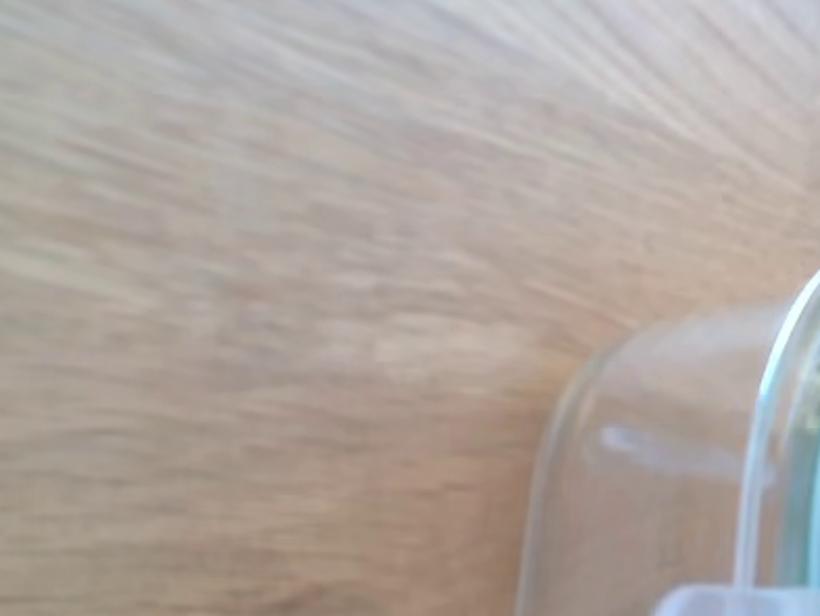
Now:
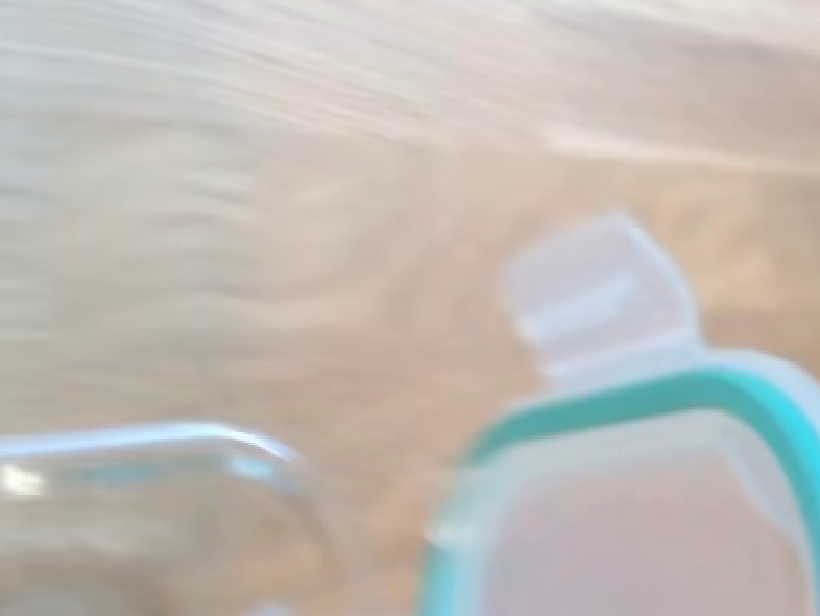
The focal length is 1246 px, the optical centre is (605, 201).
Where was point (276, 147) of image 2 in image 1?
out of view
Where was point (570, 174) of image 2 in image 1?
out of view
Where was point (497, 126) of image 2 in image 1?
out of view
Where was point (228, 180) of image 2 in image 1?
out of view
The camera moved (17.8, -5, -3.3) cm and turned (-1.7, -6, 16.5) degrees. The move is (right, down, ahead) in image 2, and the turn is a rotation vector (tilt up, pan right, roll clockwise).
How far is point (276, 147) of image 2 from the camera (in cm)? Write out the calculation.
Match in image 1: out of view, so can't triangulate
Estimated depth ~ 31.7 cm
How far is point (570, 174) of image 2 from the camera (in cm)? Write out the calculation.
Match in image 1: out of view, so can't triangulate
Estimated depth ~ 38.4 cm
